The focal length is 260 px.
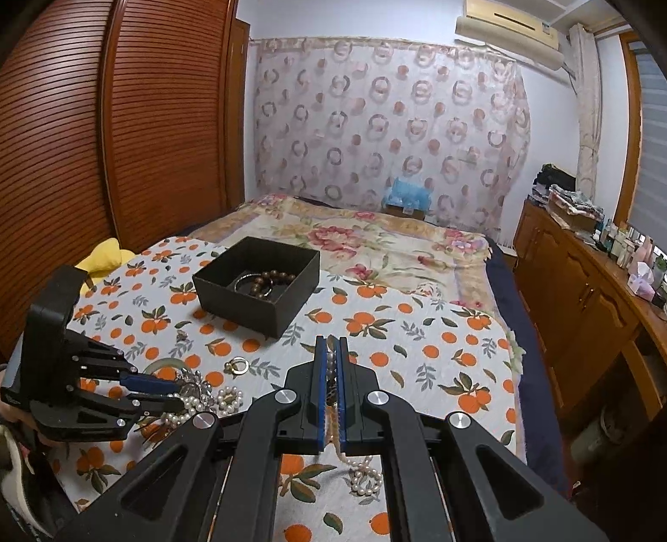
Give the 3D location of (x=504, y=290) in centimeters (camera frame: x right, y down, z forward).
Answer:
(71.7, 7.6, 93.3)

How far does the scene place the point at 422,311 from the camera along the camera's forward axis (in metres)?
0.352

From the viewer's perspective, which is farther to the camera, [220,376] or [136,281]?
[136,281]

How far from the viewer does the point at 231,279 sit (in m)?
0.383

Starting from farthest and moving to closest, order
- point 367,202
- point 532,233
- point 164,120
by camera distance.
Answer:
1. point 367,202
2. point 532,233
3. point 164,120

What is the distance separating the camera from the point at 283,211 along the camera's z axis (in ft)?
4.704

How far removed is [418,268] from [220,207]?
112.0 cm

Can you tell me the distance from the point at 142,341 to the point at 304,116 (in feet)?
7.095

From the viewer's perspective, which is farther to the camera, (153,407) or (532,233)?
(532,233)

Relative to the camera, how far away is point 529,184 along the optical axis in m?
1.624

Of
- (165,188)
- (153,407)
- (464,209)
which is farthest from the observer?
(464,209)

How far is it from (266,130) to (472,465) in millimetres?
2489

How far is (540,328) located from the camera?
1.219 metres

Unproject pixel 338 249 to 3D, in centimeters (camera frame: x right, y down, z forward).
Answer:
(2.0, -9.0, 111.2)

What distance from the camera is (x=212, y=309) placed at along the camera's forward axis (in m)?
0.318

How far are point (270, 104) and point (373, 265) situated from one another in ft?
6.059

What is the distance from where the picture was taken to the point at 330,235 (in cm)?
124.8

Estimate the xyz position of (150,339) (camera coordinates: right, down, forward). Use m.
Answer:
(-0.239, 0.087, 0.274)

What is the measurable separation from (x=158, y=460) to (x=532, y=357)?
0.913 meters

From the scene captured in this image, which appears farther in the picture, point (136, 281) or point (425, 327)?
point (136, 281)

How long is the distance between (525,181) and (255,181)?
2427 millimetres

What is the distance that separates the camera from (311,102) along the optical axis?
1.851 metres

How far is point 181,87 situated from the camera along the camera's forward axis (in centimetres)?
81.8
